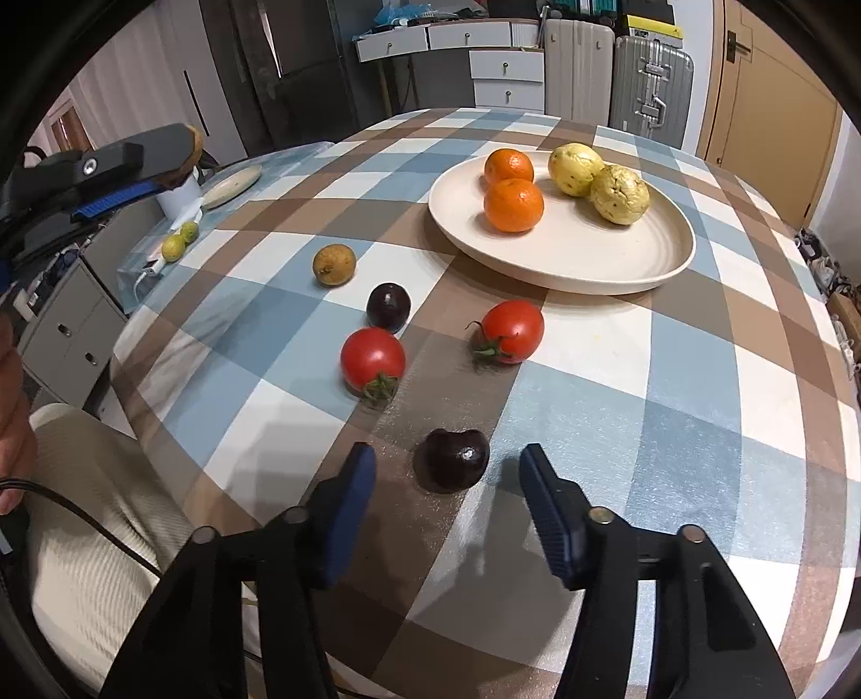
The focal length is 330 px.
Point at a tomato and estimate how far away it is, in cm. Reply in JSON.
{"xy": [512, 326], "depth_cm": 14.3}
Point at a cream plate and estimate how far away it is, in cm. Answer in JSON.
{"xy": [575, 251], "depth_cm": 20.1}
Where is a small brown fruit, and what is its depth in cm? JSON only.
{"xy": [333, 265], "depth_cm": 19.0}
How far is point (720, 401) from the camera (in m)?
0.134
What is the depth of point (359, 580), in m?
0.111
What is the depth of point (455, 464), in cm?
11.5
